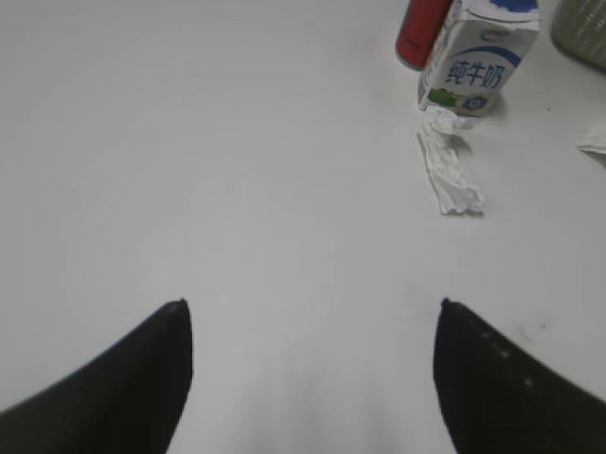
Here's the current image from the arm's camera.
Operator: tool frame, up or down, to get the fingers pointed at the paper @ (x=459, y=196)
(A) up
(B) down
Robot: (B)
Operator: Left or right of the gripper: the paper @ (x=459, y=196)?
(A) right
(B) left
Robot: (A)
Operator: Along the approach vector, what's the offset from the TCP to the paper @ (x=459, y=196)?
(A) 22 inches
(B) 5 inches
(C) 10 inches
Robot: (C)
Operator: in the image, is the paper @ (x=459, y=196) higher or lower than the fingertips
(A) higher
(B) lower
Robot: (A)
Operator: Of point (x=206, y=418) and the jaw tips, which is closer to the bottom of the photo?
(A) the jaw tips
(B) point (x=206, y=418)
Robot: (B)
